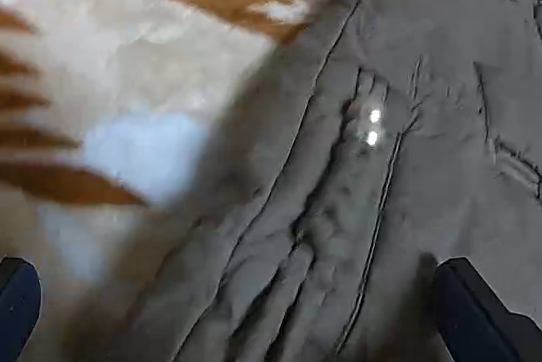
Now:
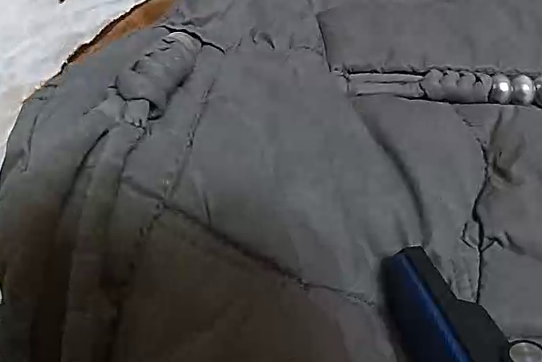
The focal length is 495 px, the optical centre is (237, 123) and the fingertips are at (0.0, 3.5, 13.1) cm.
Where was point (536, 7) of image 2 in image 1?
out of view
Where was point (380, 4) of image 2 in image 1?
[520, 90]
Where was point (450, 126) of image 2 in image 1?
out of view
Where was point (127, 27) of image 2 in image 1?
out of view
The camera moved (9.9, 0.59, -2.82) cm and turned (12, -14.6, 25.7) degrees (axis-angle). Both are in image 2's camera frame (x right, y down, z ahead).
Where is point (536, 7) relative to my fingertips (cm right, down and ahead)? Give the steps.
In image 1: out of view, so can't triangulate
Depth ≈ 18.3 cm
Right of the camera ≈ 13.1 cm
Down from the camera ≈ -5.1 cm
From the fingertips = (right, down, depth) - fingertips = (13.1, -5.1, 18.3) - (0.0, 3.5, 13.1) = (13.1, -8.6, 5.2) cm
If I closed now, would that point be between the fingertips? no
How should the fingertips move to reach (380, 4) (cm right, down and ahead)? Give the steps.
In image 1: (520, 90)
Lens distortion: too large to triangulate
Depth ≈ 18.9 cm
Right of the camera ≈ 5.7 cm
Down from the camera ≈ -4.8 cm
From the fingertips = (right, down, depth) - fingertips = (5.7, -4.8, 18.9) - (0.0, 3.5, 13.1) = (5.7, -8.3, 5.8) cm
If I closed now, would that point be between the fingertips? no
